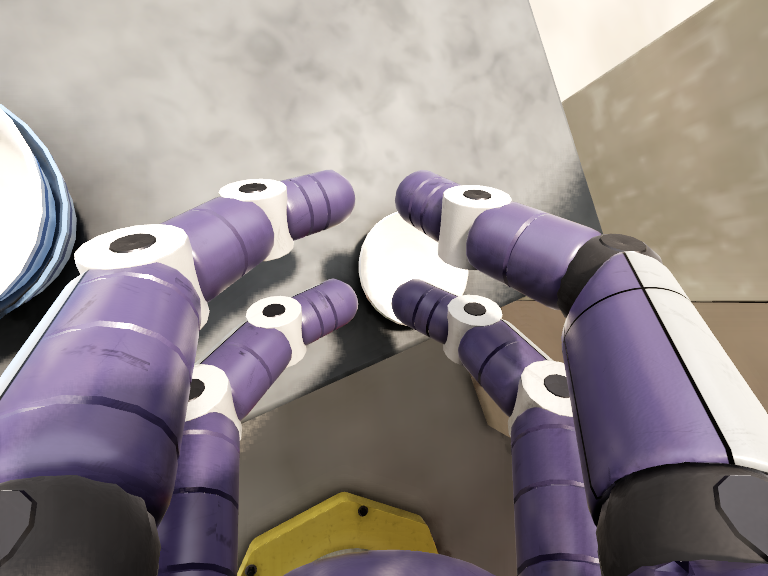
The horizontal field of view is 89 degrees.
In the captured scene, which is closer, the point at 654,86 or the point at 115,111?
the point at 115,111

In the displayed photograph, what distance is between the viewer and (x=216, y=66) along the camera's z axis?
25.4 centimetres

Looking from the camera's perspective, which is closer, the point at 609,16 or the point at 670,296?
the point at 670,296

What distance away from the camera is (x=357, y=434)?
1.008 meters

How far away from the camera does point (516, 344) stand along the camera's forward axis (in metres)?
0.166

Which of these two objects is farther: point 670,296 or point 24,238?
point 24,238

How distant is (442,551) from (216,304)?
1.111m

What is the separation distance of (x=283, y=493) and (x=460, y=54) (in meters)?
0.987

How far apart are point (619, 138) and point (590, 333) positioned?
1.552 ft

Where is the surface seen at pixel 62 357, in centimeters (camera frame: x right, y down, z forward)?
(-5.7, 1.2, 7.0)

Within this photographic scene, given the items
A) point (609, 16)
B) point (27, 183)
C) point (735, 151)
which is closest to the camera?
point (27, 183)

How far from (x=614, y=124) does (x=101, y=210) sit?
0.511 metres

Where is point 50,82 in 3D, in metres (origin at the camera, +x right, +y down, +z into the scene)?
(-0.193, -0.119, 0.228)

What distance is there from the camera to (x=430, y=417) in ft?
3.499

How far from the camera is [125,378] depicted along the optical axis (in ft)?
0.229

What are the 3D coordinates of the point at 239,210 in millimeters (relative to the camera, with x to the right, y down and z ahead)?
(-50, -27, 137)

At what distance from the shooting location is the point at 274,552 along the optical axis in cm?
90.0

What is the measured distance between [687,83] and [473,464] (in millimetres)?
1000

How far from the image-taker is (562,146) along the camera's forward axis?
1.081 feet

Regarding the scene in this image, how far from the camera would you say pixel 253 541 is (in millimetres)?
922

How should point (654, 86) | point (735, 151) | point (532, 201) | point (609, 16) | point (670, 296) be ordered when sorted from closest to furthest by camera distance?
point (670, 296) < point (532, 201) < point (735, 151) < point (654, 86) < point (609, 16)

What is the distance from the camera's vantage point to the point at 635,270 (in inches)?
3.84

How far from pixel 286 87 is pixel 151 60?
3.20 inches
